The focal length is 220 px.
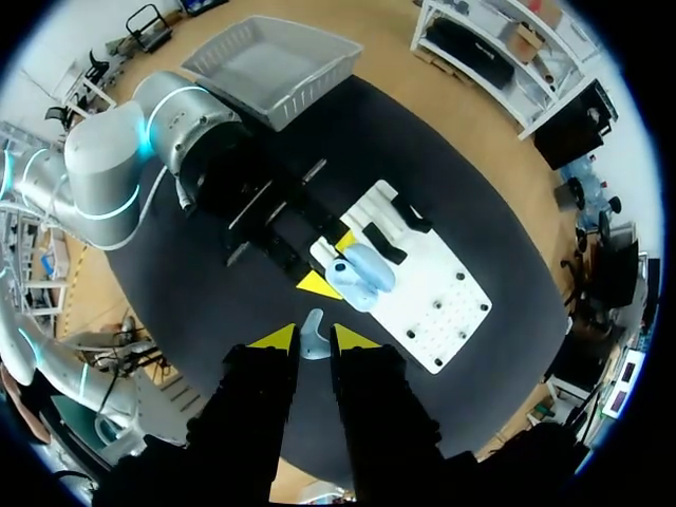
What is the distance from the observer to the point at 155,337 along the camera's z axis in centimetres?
32.3

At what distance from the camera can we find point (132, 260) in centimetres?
33.6

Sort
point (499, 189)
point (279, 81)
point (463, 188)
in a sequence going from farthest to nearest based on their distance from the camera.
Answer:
1. point (499, 189)
2. point (279, 81)
3. point (463, 188)

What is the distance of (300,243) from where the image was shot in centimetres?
32.7

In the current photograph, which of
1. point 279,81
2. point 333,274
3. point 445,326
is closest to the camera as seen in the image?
point 333,274

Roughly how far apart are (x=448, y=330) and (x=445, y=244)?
0.138 m

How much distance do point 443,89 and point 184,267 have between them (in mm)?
1784

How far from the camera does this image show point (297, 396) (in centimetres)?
30.6

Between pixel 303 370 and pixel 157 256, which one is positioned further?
pixel 157 256

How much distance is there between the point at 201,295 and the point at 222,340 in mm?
83

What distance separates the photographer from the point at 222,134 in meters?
0.117

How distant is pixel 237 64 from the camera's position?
0.369 metres

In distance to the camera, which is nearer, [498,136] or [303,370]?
[303,370]

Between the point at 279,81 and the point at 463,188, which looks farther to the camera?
the point at 279,81

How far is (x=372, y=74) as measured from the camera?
3.776 feet

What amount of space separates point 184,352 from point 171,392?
28.6 cm

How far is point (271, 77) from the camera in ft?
1.195

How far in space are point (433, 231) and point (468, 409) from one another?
1.216 ft

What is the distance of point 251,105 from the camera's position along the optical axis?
0.909ft

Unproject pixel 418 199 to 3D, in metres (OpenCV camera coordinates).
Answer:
(0.150, -0.075, 0.327)

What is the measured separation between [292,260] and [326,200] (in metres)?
0.170

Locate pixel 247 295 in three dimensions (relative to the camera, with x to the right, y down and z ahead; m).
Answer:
(-0.116, 0.074, 0.323)

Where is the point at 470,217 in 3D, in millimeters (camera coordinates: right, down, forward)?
(251, -51, 321)
